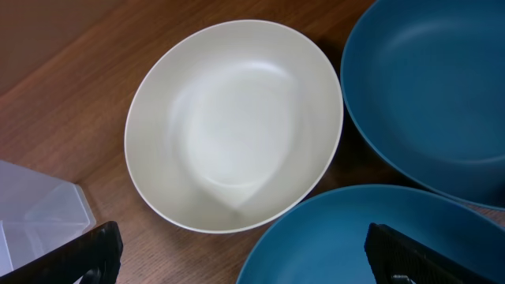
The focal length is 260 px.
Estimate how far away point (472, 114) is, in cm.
21.8
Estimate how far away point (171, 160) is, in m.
0.266
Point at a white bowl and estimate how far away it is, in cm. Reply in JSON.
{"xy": [235, 115], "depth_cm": 27.7}
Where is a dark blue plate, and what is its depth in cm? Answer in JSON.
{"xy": [309, 251], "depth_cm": 20.6}
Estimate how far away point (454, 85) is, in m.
0.230
